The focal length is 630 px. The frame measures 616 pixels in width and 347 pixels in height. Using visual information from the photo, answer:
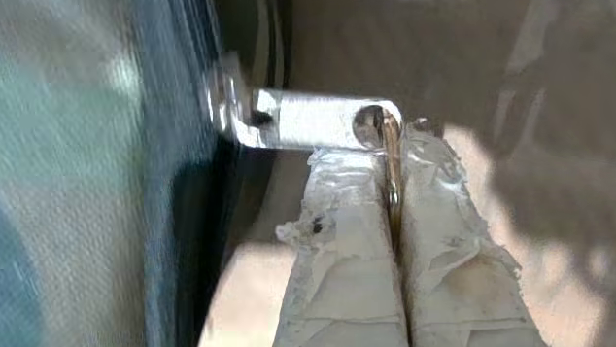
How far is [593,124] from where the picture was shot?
0.276 m

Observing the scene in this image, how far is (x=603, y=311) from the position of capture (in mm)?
324

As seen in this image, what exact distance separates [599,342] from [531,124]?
140 millimetres

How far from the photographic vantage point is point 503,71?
26.9 centimetres

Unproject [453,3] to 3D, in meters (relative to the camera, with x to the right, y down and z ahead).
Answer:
(0.060, -0.070, 0.258)

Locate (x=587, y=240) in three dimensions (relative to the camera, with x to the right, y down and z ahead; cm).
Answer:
(13.9, 3.3, 30.5)

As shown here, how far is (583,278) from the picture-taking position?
31.5cm

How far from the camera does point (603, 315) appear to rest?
0.325 metres

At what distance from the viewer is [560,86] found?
0.270 meters

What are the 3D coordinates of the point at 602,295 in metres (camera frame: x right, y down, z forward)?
(0.154, 0.064, 0.319)

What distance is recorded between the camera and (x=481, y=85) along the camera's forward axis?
0.895 ft

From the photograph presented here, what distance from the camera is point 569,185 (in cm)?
29.1

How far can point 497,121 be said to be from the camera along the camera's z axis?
280mm
